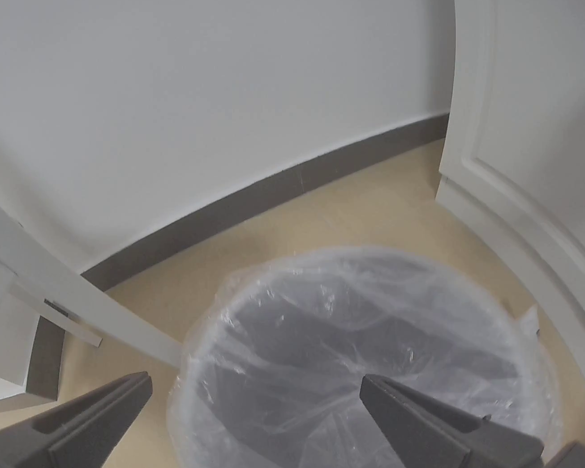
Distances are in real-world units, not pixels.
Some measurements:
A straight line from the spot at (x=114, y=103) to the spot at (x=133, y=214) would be 24.3 centimeters long.
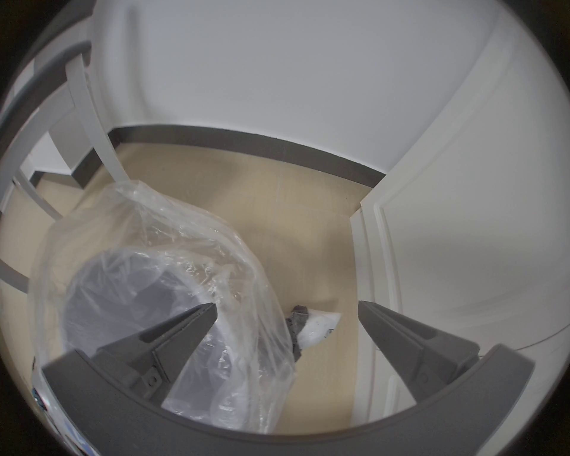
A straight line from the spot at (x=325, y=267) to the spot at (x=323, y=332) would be 18.1 centimeters long.
